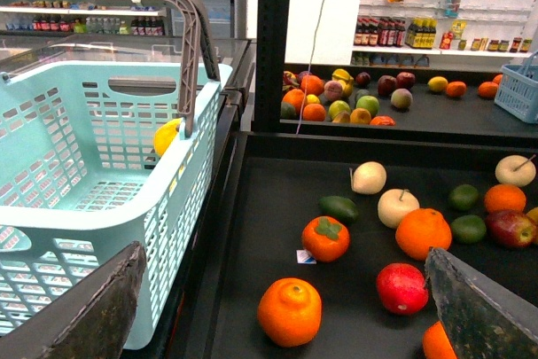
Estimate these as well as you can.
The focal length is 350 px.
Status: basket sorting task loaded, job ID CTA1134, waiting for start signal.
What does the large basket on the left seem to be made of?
Plastic
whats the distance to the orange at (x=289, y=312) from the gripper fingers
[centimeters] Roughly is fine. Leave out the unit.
40
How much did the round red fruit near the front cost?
Can't tell from the photo
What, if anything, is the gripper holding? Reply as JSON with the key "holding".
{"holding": null}
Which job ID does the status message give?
CTA1134
